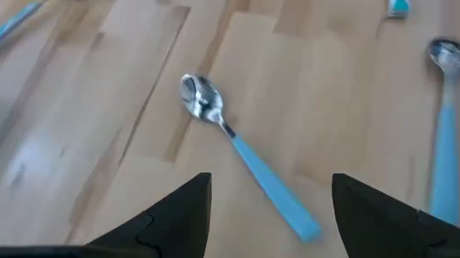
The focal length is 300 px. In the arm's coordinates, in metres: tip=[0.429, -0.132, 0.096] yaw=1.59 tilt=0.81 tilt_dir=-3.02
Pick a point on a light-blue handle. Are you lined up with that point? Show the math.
Light-blue handle: pixel (245, 153)
Spot straight below the gripper: (276, 226)
Error right in the image ≈ -0.021 m
Error up in the image ≈ 0.052 m
Image right, in the arm's axes = (cos(yaw), sin(yaw)) = (cos(1.59), sin(1.59)) = (-0.019, 1.000)
Image up, in the arm's axes = (-sin(yaw), cos(yaw)) = (-1.000, -0.019)
Move = error right × image right + error up × image up = -0.021 × (-0.019, 1.000) + 0.052 × (-1.000, -0.019) = (-0.052, -0.022) m
New position = tip + move = (0.429, -0.132) + (-0.052, -0.022) = (0.377, -0.154) m
Length of the move = √((-0.052)² + (-0.022)²) = 0.056 m
Lined up (within 0.02 m)? 0.056 ≥ 0.02, so no
